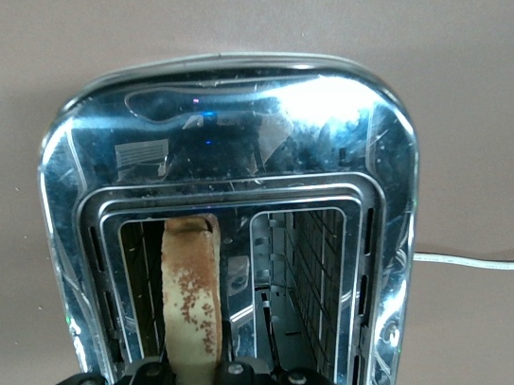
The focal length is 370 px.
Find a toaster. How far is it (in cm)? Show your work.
Position in the image: (292, 147)
Endpoints: (42, 201), (413, 241)
Apparent size = sqrt((413 - 42)**2 + (241 - 201)**2) = 373 px
Physical size ~ 14.7 cm
Distance from the camera = focal length * physical size / apparent size = 370 * 14.7 / 373 = 14.6 cm
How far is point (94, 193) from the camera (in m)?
0.139
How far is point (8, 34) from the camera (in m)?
0.280
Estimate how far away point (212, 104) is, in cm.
13.0
